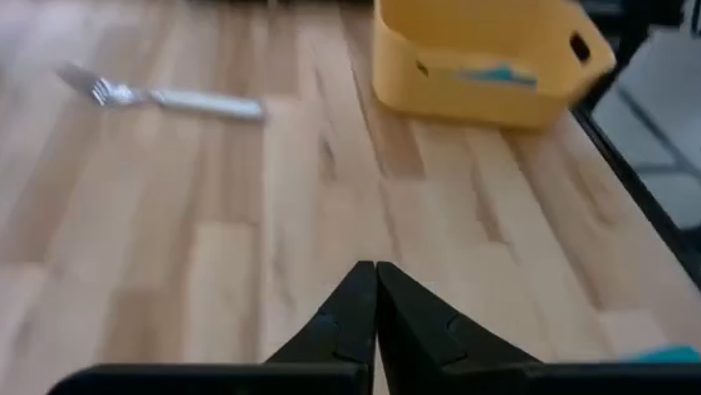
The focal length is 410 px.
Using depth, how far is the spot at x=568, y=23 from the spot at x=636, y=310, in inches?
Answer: 11.0 in
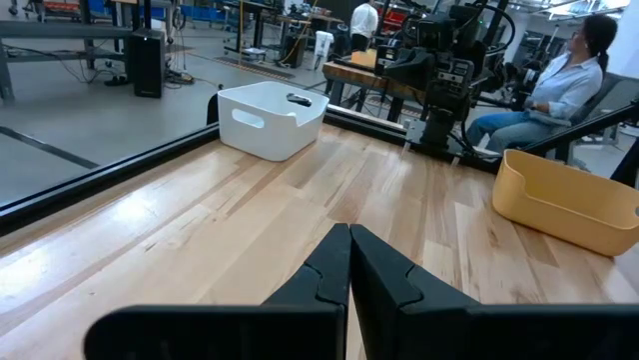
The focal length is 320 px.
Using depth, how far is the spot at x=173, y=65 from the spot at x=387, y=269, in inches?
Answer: 192.7 in
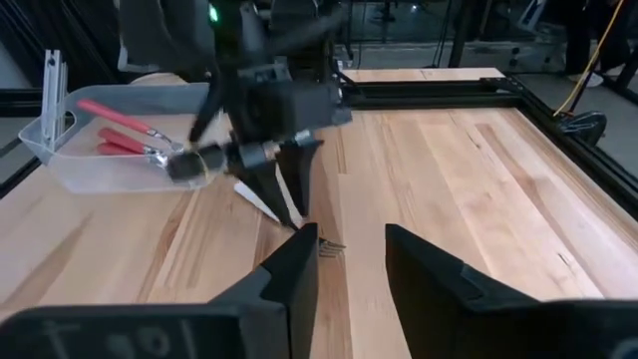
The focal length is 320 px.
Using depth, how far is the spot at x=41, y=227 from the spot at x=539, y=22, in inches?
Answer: 135.3 in
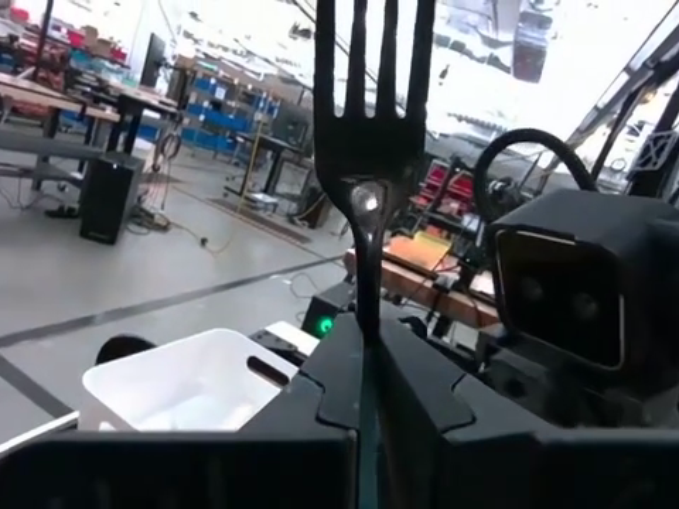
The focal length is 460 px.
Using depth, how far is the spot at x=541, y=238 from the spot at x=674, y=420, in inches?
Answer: 3.3 in
